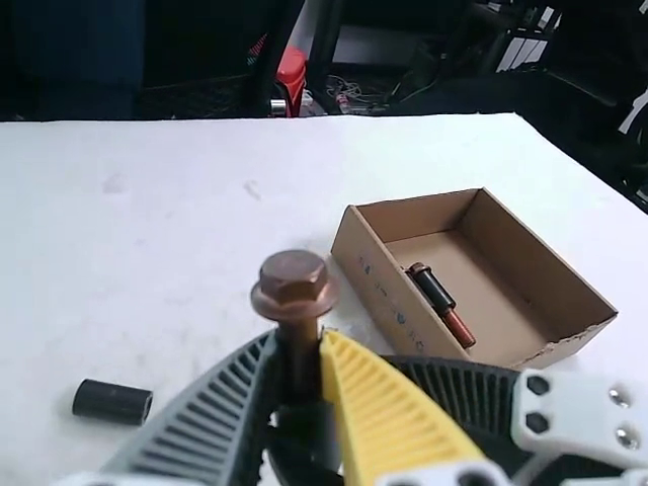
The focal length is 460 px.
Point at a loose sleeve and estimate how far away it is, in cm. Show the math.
Location: (112, 402)
Edge pixels: (108, 421), (115, 385)
Span in the image = √((115 - 108)² + (421 - 385)²) = 37 px
Real span ≈ 2.2 cm
Depth = focal length × real span / span in the image = 460 × 2.2 / 37 = 27.4 cm
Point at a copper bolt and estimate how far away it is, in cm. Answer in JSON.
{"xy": [295, 292], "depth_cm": 11.2}
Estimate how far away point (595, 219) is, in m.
0.618
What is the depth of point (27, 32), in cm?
53.3
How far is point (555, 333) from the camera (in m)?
0.444
